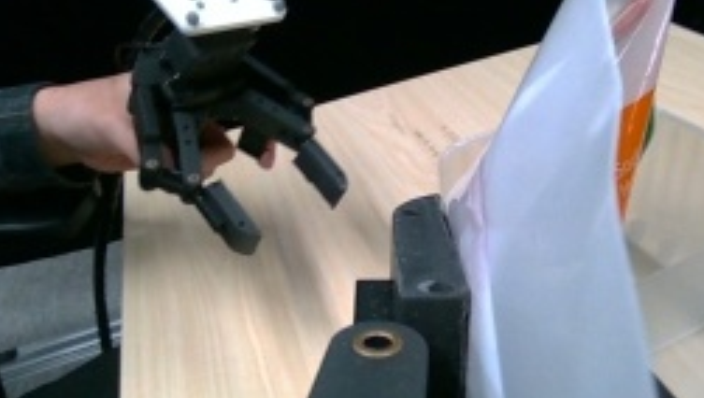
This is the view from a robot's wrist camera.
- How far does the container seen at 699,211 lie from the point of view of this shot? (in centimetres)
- 32.7 cm.
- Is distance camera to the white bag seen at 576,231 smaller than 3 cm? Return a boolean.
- False
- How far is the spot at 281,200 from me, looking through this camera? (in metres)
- 0.496 m.
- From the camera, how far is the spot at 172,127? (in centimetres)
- 34.5 cm.
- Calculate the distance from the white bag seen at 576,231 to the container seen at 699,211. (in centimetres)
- 31.5 cm.
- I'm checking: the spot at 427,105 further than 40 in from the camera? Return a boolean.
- False
